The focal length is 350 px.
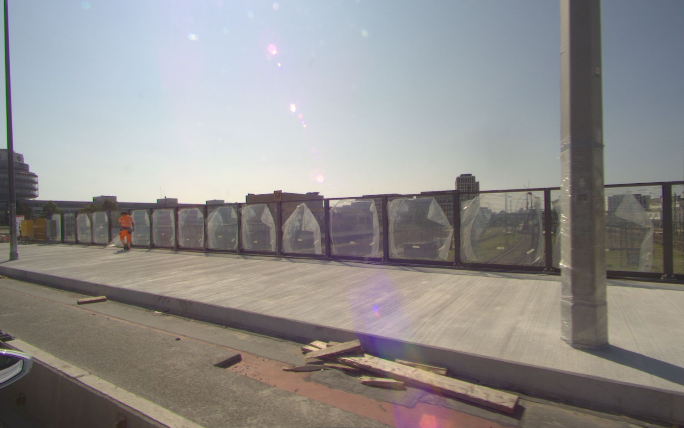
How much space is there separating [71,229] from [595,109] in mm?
27238

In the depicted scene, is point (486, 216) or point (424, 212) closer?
point (486, 216)

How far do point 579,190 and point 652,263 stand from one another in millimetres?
4952

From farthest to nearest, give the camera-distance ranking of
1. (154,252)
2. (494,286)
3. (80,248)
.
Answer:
(80,248), (154,252), (494,286)

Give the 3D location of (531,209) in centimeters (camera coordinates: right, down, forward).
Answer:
(432, -24, 800)

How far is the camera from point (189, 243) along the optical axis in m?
14.9

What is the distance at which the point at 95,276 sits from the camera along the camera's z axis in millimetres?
8714

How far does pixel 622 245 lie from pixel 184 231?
1487 centimetres

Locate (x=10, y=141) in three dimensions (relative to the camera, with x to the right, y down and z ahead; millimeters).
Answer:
(-12552, -2876, 13206)

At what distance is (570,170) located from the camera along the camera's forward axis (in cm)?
376

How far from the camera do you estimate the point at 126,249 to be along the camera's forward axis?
1537 cm

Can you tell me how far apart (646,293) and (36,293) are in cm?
1246

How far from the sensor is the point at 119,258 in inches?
490

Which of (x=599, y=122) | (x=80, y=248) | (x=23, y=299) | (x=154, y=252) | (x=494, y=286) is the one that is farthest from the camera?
(x=80, y=248)

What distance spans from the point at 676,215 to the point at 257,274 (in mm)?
8779

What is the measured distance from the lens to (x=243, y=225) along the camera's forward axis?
13.0 m

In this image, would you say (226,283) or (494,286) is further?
(226,283)

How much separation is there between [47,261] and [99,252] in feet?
7.90

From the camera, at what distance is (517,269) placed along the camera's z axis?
8148 mm

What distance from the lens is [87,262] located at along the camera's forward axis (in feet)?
37.9

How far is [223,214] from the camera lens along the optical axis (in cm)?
1357

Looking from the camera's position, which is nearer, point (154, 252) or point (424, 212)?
point (424, 212)

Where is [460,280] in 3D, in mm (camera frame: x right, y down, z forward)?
(2450, 1188, 7274)
